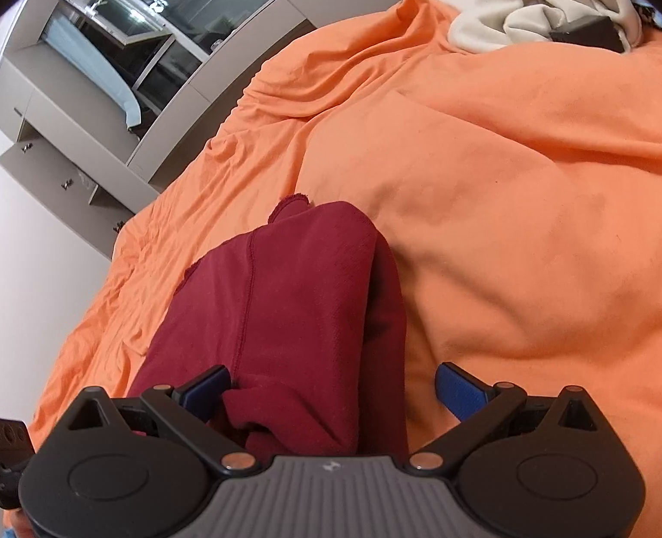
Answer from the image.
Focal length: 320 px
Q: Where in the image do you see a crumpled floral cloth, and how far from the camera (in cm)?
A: crumpled floral cloth not found
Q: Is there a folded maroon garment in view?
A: yep
